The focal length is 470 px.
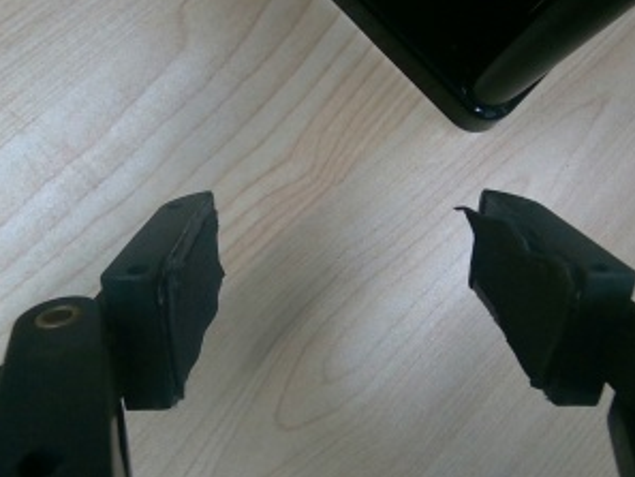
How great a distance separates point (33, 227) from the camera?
15.1cm

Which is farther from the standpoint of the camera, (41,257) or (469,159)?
(469,159)

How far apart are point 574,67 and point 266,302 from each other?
0.494 ft

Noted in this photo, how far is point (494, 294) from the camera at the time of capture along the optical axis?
0.326ft

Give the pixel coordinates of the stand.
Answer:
(490, 41)

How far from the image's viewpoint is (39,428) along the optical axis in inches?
2.15

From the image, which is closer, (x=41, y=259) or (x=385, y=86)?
(x=41, y=259)

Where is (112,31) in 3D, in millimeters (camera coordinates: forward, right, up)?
(160, -72, 73)

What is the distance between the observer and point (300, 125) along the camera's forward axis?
0.542 ft

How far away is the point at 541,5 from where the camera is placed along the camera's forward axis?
0.122 m

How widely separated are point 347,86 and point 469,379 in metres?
0.114

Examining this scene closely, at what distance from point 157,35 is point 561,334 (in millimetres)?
156

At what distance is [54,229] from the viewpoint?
152 mm

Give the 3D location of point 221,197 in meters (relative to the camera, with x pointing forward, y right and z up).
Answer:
(0.159, -0.033, 0.014)

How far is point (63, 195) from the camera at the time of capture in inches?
6.02

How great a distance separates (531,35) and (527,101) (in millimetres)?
56

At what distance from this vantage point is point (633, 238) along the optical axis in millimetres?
178
